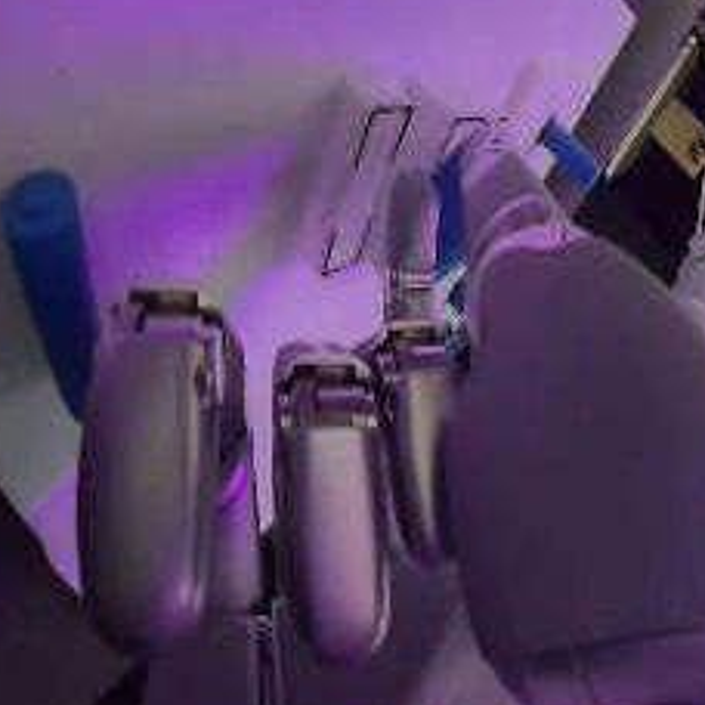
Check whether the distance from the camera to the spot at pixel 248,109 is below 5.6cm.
No
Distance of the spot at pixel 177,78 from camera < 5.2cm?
No
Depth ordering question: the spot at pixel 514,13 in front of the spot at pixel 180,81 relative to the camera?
No
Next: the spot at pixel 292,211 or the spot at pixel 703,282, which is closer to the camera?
spot at pixel 292,211
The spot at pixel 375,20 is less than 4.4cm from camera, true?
No
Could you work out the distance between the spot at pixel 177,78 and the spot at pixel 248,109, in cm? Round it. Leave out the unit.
2
